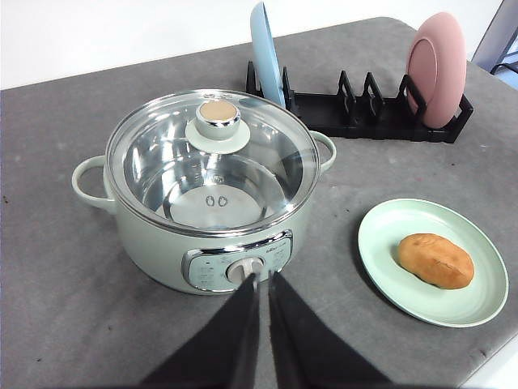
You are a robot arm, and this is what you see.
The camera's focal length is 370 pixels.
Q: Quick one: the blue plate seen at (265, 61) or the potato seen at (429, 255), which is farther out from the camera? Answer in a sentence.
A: Of the potato seen at (429, 255) and the blue plate seen at (265, 61), the more remote from the camera is the blue plate.
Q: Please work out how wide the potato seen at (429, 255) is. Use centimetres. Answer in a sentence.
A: To fit around the potato seen at (429, 255), the fingers should spread 6.2 centimetres.
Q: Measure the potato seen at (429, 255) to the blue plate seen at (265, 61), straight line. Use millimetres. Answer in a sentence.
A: The straight-line distance between the potato seen at (429, 255) and the blue plate seen at (265, 61) is 360 millimetres.
